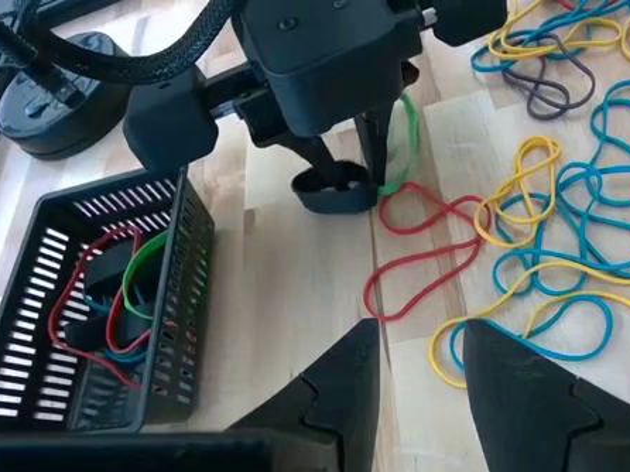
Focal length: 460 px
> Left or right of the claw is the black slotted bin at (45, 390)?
left
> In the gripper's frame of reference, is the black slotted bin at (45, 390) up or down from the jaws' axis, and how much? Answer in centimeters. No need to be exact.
down 11 centimeters
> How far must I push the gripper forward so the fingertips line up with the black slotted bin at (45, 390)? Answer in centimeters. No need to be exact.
approx. 12 centimeters
